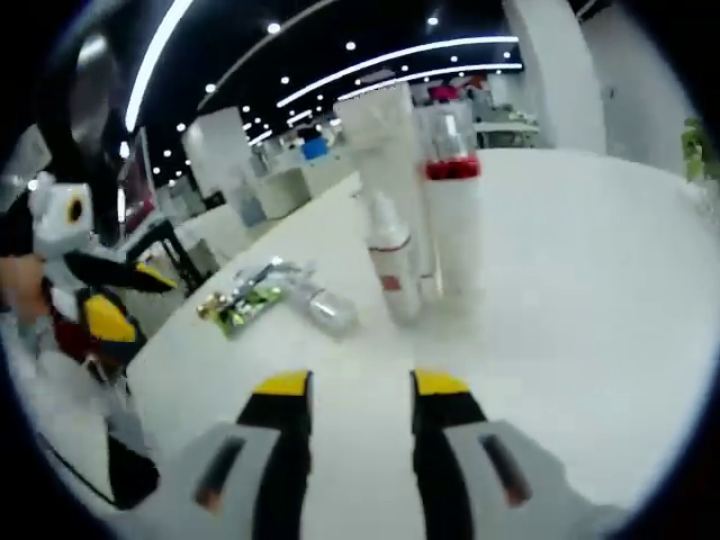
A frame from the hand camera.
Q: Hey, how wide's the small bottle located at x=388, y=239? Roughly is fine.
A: 28 mm
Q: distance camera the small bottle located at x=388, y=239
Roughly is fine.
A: 153 mm
